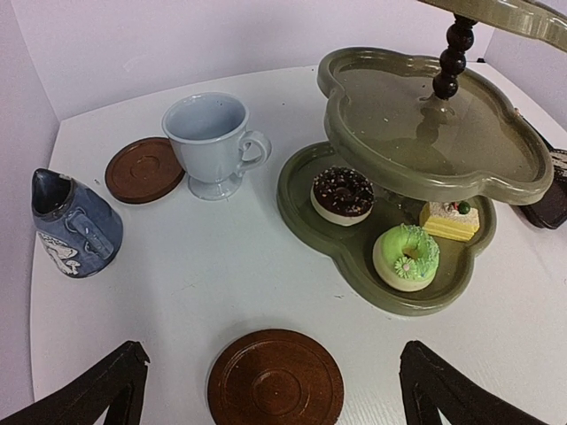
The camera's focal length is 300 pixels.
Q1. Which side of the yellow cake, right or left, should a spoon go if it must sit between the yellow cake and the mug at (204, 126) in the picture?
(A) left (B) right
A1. A

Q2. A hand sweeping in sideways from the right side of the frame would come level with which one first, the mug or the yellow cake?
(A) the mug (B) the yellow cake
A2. B

